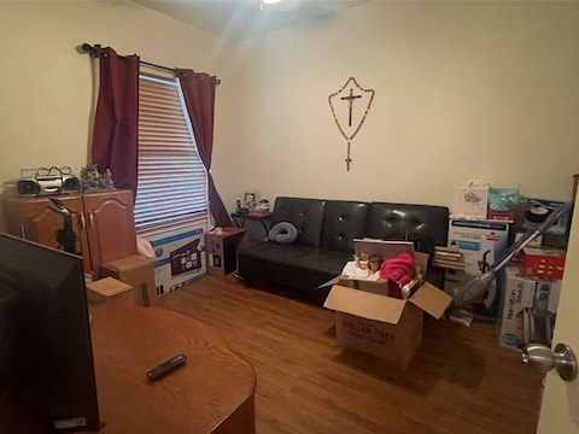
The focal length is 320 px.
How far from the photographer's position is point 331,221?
328cm

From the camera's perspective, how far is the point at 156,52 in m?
2.99

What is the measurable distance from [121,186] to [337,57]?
7.89 ft

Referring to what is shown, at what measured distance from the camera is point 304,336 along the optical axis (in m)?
2.41

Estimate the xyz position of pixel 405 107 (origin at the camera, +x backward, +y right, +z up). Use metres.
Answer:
(-2.97, 1.04, 0.99)

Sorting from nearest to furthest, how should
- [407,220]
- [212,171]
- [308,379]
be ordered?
[308,379] < [407,220] < [212,171]

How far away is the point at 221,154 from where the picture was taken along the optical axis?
3843mm

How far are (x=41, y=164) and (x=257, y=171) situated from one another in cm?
217

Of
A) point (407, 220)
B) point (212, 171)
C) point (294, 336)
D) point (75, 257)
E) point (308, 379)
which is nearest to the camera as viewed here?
point (75, 257)

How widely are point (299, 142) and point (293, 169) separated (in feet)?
0.99

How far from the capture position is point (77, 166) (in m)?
2.53

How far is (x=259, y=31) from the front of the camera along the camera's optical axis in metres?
3.56

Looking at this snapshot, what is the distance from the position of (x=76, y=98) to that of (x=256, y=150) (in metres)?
1.90

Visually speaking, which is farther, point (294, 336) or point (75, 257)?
point (294, 336)

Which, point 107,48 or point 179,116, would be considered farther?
point 179,116

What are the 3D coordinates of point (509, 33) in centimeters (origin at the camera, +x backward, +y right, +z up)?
(-253, 165, 139)

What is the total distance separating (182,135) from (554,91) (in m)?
3.20

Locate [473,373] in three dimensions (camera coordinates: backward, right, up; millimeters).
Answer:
(-2034, 1116, -956)

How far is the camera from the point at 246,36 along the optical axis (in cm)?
367

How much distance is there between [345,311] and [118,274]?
5.43 ft

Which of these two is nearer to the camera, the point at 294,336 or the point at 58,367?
the point at 58,367

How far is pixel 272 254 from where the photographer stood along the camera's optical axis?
3.06 meters

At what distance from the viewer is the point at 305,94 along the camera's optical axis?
3441 millimetres
